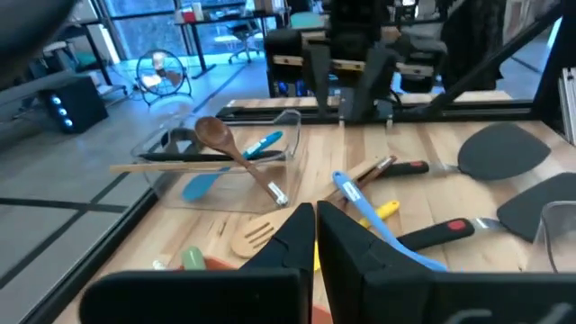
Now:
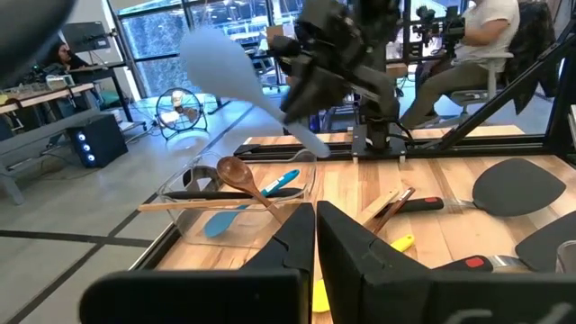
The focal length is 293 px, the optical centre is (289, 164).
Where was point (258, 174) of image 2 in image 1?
[241, 136]
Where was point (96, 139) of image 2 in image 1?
[73, 102]
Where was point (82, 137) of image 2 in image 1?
[57, 100]
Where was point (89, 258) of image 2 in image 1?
[72, 224]
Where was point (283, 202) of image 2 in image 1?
[264, 164]
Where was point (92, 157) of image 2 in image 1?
[69, 122]
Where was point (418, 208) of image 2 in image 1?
[402, 172]
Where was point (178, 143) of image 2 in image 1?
[161, 108]
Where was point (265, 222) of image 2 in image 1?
[246, 185]
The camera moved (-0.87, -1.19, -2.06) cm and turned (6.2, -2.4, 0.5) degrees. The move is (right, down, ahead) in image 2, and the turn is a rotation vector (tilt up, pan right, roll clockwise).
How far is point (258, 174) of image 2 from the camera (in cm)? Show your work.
In image 1: (241, 136)
Lens distortion: small
With the camera's turn undone = (241, 136) rotated by (-6.2, 2.4, -0.5) degrees = (254, 168)
Shift in y = 168 - 174 = -6 px, too small to triangulate
Depth: about 71.3 cm
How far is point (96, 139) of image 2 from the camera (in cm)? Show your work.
In image 1: (73, 102)
Lens distortion: small
With the camera's turn undone = (73, 102) rotated by (-6.2, 2.4, -0.5) degrees = (94, 138)
Shift in x = 94 - 96 = -2 px, too small to triangulate
Depth: about 320.1 cm
